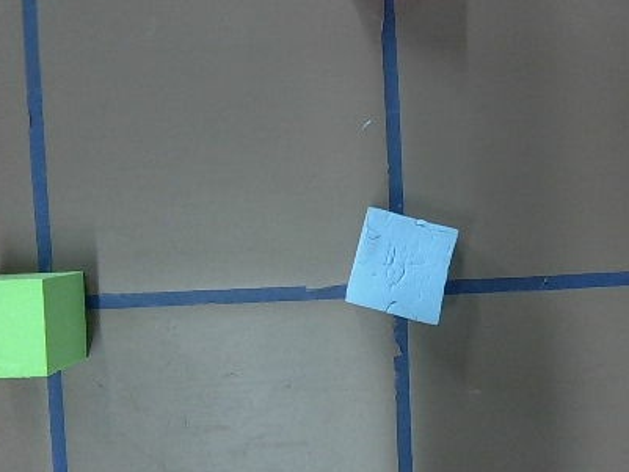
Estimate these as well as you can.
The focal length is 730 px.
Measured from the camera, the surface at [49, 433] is 0.52 metres away.
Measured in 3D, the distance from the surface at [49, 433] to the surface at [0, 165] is 0.19 metres.
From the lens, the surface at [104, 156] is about 0.51 metres away.
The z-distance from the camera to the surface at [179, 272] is 0.51 metres.
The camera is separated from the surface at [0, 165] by 0.52 metres.
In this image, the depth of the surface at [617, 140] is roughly 0.48 metres.
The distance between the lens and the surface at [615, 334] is 0.48 metres.
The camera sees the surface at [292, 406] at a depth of 0.50 metres.
